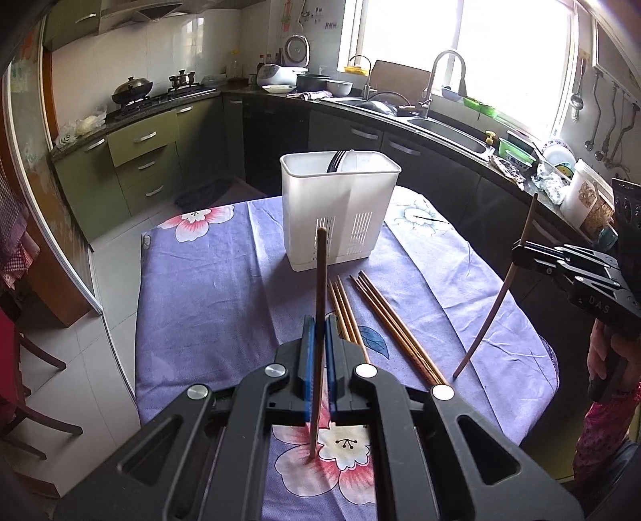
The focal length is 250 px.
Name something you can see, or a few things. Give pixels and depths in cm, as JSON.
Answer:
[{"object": "white slotted utensil holder", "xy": [340, 208], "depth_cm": 29.3}, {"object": "brown chopstick", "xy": [321, 276], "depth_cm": 13.1}, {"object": "table", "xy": [208, 280], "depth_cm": 33.4}, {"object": "sink", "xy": [448, 128], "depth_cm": 97.0}]

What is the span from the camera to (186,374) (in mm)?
236

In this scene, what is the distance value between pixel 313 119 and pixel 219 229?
34.37 inches

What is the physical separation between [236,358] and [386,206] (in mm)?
269

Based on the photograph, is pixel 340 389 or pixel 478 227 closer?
pixel 340 389

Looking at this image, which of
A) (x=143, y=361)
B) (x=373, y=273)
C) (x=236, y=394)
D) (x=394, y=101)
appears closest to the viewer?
(x=236, y=394)

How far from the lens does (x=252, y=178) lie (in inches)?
66.05

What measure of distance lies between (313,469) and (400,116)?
1.305m

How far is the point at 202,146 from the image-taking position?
1513 mm

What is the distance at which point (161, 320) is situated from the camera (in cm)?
27.9

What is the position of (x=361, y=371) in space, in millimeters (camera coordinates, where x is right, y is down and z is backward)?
(15, 38, -80)

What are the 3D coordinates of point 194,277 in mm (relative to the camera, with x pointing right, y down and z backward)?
(-185, 23, -335)

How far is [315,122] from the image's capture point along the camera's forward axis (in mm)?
1023

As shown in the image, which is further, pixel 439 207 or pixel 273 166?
pixel 273 166

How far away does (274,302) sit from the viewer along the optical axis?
12.58 inches

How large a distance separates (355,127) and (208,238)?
2.629ft

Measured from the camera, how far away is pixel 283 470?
0.178 m

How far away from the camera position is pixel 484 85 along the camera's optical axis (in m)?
0.859
